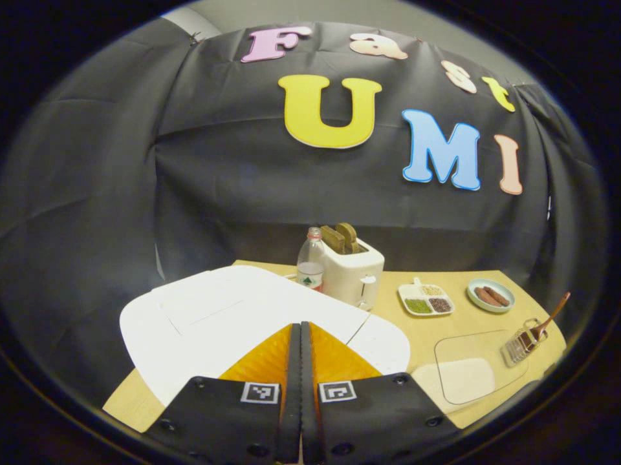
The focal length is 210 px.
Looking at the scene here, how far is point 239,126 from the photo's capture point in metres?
0.593

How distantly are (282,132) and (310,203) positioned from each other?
0.285m

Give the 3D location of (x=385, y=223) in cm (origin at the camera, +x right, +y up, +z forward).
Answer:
(24.9, 3.5, 65.0)

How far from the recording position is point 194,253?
737 millimetres

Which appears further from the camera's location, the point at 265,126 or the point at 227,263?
the point at 227,263

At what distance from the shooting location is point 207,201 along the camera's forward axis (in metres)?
0.672

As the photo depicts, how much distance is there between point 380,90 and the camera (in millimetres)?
523

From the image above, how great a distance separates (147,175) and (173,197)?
16.5 cm

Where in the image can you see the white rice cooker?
[220, 316]

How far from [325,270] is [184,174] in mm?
642

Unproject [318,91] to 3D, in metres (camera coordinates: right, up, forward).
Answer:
(0.036, 0.538, 0.539)

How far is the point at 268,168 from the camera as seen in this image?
0.629 meters

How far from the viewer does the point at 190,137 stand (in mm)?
606

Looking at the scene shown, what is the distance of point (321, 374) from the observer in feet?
0.271

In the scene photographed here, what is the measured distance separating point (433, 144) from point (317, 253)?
0.578 meters

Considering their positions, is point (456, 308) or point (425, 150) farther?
point (425, 150)

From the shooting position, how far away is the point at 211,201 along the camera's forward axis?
67.0 centimetres

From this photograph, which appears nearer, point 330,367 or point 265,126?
point 330,367
